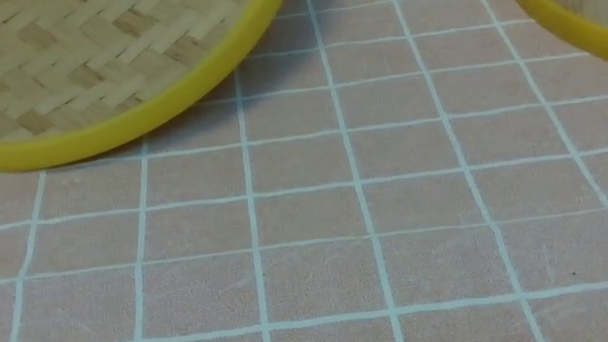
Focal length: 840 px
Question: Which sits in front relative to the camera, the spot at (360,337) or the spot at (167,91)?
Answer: spot at (360,337)

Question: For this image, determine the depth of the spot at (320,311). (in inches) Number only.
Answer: 12.3

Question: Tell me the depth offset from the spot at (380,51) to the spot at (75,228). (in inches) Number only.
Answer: -4.0

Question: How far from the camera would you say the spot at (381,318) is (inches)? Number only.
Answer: 12.2

